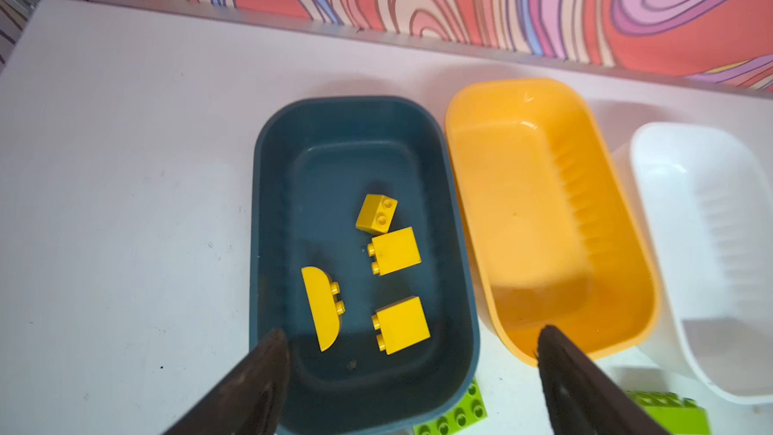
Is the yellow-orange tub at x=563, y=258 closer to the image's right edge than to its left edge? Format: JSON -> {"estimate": "yes"}
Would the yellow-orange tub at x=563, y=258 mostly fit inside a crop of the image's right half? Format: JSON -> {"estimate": "yes"}
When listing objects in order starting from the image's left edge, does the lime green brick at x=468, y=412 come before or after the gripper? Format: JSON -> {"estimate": "after"}
